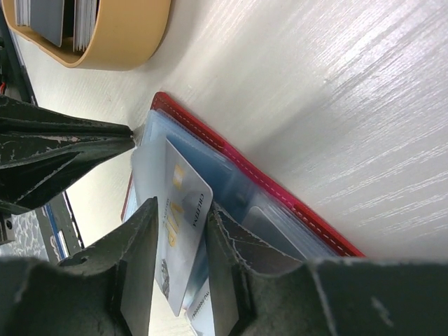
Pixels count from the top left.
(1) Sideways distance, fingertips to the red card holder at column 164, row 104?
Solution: 1.0 centimeters to the left.
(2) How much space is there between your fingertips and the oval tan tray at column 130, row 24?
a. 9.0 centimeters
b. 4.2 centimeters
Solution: a
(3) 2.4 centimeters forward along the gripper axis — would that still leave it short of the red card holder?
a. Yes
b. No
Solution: a
